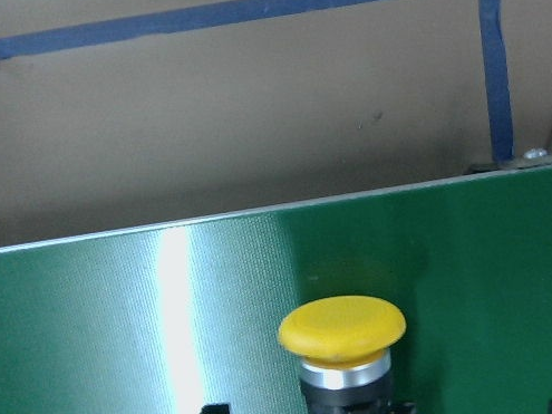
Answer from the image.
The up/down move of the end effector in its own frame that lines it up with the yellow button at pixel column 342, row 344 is 1 in up.
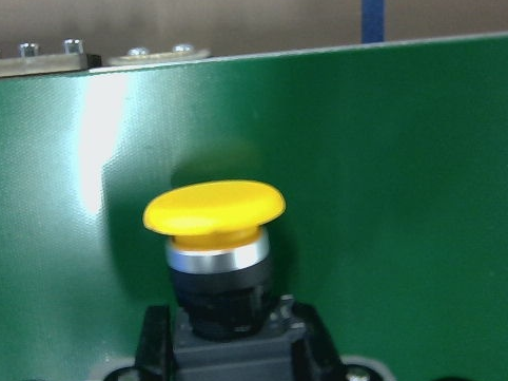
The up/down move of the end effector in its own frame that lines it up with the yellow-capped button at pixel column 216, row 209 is 2 in up.
